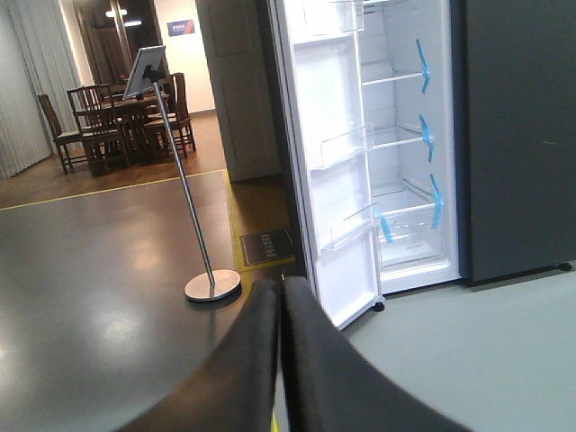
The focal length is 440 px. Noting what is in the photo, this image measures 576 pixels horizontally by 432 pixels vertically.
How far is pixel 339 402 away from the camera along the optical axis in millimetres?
64

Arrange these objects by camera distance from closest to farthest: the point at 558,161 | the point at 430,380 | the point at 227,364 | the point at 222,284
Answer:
the point at 227,364 → the point at 430,380 → the point at 558,161 → the point at 222,284

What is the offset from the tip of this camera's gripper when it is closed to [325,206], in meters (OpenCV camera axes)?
(0.157, 0.000, 1.323)

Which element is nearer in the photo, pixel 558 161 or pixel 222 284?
pixel 558 161

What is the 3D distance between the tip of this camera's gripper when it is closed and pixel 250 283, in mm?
2064

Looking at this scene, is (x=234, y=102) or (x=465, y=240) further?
(x=234, y=102)

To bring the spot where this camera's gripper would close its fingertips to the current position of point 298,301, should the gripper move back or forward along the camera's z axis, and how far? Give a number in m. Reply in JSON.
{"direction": "back", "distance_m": 0.020}

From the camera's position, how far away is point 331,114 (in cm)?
142.0

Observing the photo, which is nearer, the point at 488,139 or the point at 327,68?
the point at 327,68

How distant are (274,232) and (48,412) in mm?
1518

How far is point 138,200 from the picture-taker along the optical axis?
402.1 cm

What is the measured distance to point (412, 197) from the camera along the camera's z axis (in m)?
2.039

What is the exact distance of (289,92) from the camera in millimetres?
1277

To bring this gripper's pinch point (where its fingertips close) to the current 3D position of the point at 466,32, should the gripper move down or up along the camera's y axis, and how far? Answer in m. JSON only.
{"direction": "up", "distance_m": 0.583}

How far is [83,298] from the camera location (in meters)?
2.311

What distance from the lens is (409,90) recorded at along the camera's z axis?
1.912m

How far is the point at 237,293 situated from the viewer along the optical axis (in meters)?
2.066

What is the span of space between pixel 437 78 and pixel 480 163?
350 millimetres

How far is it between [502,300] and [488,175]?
47.4 centimetres

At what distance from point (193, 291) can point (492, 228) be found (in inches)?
52.05

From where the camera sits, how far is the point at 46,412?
1521 mm

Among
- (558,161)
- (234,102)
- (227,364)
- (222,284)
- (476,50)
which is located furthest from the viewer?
(234,102)

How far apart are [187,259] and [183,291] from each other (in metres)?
0.371

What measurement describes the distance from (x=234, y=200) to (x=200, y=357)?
197.0cm

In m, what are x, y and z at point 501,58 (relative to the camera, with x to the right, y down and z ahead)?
(0.771, -0.475, 1.538)

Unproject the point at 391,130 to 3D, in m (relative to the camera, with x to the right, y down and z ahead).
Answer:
(0.541, -0.314, 2.115)

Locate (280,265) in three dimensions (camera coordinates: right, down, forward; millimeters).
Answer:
(17, 350, 2288)
